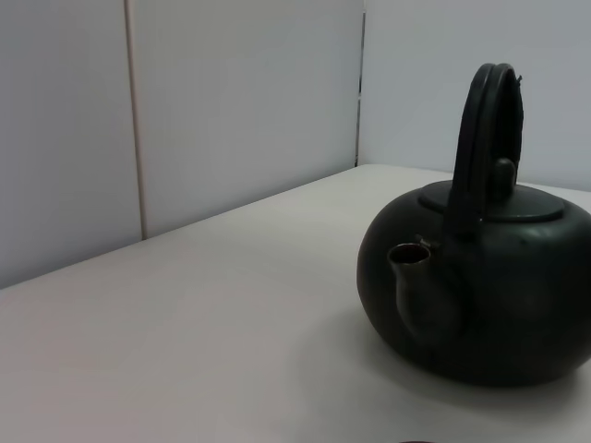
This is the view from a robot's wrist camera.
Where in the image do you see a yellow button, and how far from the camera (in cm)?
not in the image

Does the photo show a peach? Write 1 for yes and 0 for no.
0

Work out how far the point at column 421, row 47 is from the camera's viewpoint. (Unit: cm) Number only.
72.8

